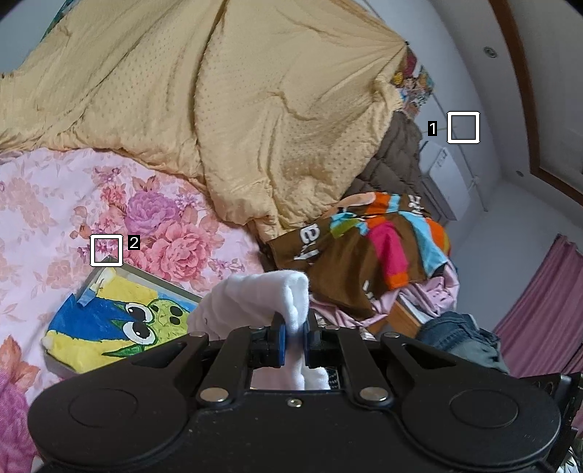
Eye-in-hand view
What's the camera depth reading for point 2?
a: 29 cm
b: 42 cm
b
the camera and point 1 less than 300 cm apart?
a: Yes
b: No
a
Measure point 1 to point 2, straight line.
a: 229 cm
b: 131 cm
a
